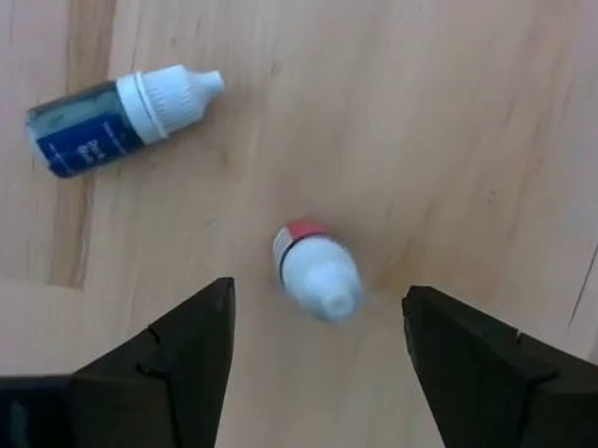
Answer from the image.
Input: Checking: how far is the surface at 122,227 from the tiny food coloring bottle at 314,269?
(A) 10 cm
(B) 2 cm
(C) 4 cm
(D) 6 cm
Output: (D)
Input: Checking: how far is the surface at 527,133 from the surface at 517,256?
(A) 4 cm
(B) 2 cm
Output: (A)
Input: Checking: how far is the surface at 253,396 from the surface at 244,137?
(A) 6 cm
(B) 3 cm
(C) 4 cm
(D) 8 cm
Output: (D)
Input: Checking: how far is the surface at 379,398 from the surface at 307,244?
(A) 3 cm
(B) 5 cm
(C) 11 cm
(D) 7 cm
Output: (D)
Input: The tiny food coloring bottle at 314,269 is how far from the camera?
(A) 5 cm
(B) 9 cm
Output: (B)
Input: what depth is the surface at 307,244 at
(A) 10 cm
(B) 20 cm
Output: (A)
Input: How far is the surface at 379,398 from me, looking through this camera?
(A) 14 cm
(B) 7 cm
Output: (A)
